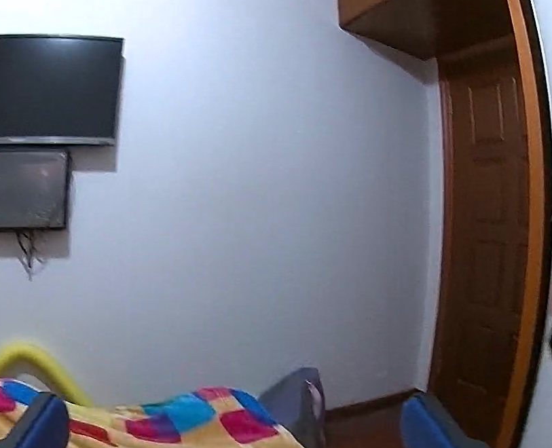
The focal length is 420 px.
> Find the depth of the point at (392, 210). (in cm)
219
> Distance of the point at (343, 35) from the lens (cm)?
205
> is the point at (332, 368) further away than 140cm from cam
yes
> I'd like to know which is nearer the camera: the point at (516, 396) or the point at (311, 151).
point at (516, 396)
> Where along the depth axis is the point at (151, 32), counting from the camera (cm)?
158
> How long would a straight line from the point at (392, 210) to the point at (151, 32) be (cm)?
148
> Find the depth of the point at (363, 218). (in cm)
208
